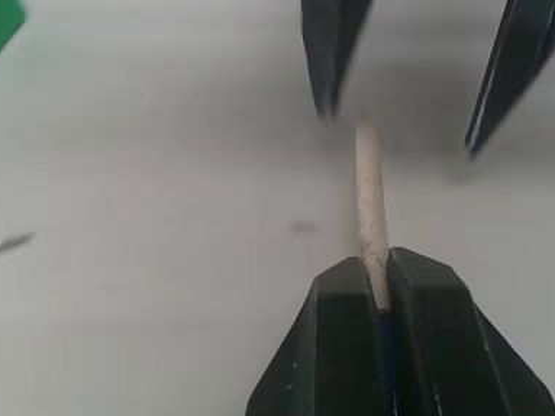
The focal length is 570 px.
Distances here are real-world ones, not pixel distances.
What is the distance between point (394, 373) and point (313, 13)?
7.3 centimetres

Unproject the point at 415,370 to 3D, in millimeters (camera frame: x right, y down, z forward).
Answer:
(16, 19, 65)

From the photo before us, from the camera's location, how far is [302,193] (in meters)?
0.126

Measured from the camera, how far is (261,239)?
4.74 inches

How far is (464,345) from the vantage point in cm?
6.5

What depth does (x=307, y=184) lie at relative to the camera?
0.127 metres

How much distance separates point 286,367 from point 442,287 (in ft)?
0.076

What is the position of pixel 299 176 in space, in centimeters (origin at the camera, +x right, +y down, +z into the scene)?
(0.5, -0.7, 12.8)

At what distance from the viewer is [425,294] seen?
2.88 inches

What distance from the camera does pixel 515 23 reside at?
4.16 inches

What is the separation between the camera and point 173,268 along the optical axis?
0.119m

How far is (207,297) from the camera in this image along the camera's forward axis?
114mm

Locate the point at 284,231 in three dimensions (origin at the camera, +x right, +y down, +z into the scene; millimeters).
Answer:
(2, 5, 121)

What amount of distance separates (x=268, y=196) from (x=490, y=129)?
0.049 metres

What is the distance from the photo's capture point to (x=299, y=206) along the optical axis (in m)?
0.124
